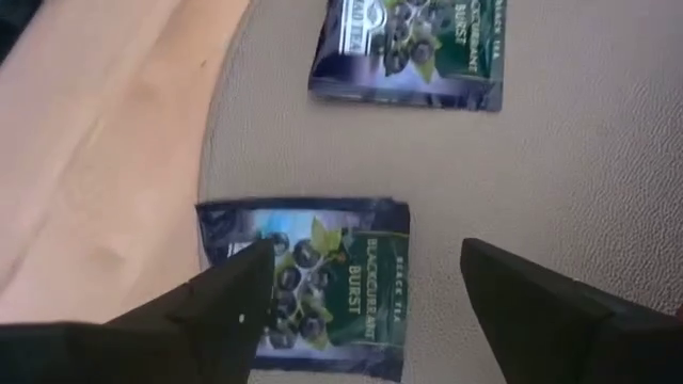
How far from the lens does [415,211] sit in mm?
134

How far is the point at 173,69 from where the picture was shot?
0.147 meters

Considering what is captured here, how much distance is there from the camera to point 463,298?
0.424 ft

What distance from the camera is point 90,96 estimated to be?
5.82 inches

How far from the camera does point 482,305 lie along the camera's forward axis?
9.4cm

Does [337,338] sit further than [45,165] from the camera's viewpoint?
No

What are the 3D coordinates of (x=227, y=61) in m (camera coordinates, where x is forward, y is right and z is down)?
(0.146, -0.047, -0.056)

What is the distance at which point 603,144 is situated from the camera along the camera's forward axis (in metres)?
0.135

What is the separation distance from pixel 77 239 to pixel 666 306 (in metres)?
0.228

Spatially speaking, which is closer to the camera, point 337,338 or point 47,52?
point 337,338

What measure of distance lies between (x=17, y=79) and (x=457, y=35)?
0.189m

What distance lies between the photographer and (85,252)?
13.9cm

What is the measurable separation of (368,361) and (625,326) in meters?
0.085

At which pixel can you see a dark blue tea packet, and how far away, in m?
(320, 288), 0.123 m

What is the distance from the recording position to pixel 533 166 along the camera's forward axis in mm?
135

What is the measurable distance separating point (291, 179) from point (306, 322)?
54 millimetres

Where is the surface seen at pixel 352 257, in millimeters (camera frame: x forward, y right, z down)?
(124, 5, 23)
